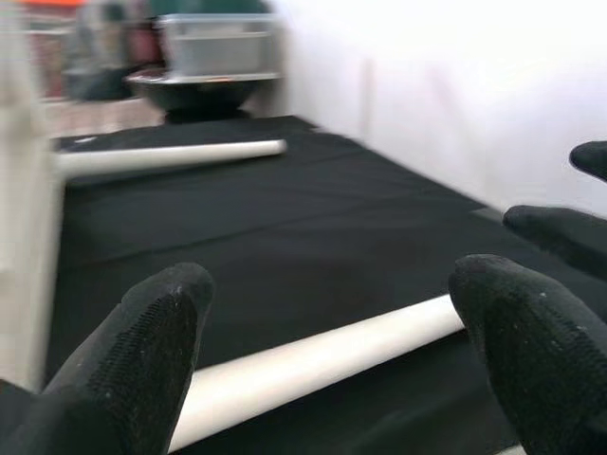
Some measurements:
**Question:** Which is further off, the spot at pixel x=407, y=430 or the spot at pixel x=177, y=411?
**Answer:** spot at pixel x=407, y=430

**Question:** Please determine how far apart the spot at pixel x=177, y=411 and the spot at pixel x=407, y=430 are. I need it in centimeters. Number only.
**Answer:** 19.0

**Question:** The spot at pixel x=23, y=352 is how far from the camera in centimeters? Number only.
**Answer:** 27.2

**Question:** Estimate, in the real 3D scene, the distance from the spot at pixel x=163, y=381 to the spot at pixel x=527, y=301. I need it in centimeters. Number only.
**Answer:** 6.8

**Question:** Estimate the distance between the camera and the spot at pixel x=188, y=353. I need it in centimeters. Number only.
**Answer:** 8.0

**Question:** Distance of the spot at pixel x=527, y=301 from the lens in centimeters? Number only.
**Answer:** 7.2

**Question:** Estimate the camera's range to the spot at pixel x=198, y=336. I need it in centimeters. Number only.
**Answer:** 8.8

